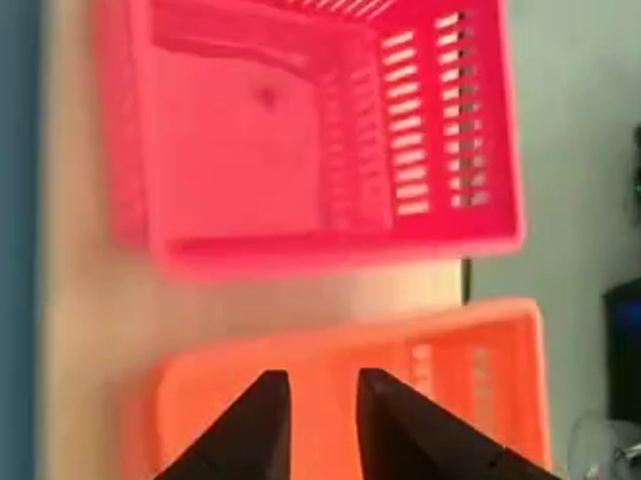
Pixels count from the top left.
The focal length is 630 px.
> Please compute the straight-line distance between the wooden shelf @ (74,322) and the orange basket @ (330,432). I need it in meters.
Around 0.111m
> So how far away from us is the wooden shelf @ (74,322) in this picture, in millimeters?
Around 195mm
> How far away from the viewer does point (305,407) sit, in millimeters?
Around 241mm
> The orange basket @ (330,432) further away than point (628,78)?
No
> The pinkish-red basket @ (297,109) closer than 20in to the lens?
Yes
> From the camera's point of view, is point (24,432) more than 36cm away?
No
